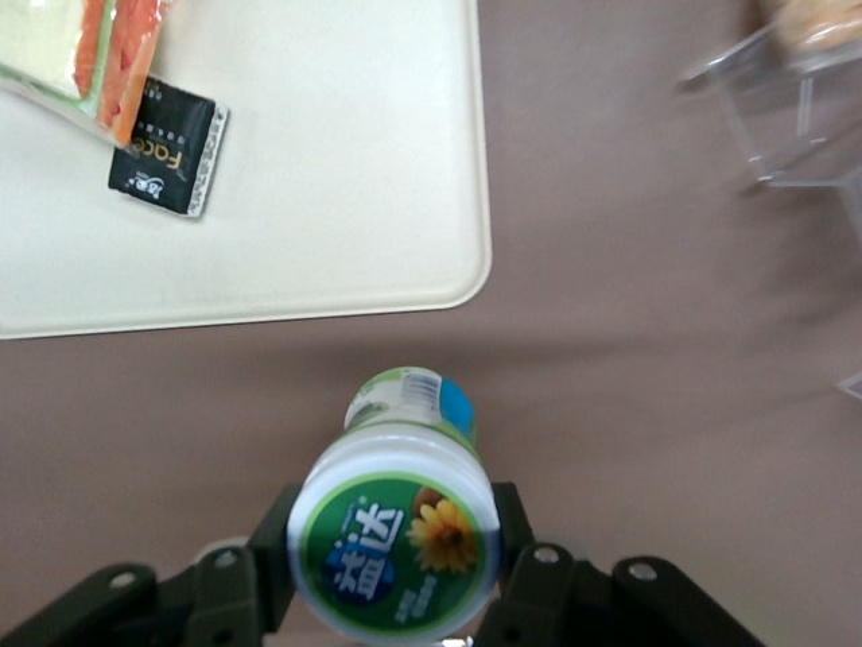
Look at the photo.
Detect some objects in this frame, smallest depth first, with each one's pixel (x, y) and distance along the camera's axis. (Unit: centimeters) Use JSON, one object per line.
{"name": "orange and white packet", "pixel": [86, 61], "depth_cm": 28.3}
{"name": "black packet", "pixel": [169, 162], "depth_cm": 31.8}
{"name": "clear plastic container", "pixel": [795, 126], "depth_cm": 32.5}
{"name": "white tray", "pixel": [350, 175], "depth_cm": 34.4}

